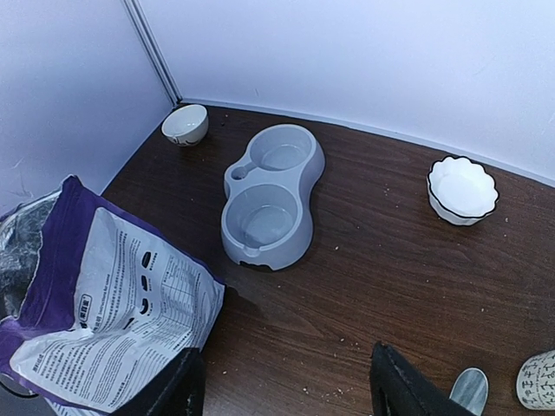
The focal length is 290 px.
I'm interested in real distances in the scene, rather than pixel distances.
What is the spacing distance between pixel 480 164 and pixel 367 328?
1.365ft

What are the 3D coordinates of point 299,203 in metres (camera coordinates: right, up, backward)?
(0.029, 0.004, -0.478)

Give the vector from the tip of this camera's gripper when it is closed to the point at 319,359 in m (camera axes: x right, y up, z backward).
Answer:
(0.053, -0.165, -0.288)

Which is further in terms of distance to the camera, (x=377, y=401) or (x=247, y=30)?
(x=247, y=30)

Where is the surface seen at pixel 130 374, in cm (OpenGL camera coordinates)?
(-17.1, -19.2, -26.5)

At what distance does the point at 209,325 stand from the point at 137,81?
69.7 cm

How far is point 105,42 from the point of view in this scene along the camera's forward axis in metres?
0.582

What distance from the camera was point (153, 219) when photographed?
0.579 meters

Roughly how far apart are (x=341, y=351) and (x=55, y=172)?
0.734 metres

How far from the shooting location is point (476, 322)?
358 millimetres

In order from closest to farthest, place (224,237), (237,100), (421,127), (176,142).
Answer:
(224,237) → (421,127) → (176,142) → (237,100)

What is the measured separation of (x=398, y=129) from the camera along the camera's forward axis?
1.998 feet

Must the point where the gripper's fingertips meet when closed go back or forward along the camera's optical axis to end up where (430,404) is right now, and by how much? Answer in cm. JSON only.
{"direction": "back", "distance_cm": 3.8}

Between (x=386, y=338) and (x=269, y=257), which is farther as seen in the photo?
(x=269, y=257)

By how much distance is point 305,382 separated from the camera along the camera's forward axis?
0.363m

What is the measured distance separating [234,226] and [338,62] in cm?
38.6

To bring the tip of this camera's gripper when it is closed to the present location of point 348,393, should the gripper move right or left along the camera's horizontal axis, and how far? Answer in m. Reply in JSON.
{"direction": "right", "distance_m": 0.091}

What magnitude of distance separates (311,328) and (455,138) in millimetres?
484

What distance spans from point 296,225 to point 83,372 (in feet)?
1.162

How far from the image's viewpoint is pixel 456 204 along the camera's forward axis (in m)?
0.459

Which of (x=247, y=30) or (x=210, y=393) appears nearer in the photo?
(x=210, y=393)

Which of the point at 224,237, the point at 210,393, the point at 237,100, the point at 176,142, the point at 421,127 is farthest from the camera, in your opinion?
the point at 237,100

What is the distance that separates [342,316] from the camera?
0.411 metres

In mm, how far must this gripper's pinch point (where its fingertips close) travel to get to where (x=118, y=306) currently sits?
208

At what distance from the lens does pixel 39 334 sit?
16.8 centimetres

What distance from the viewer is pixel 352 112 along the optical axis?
63.4 centimetres

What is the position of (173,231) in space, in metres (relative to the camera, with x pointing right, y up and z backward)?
(-0.212, -0.051, -0.552)
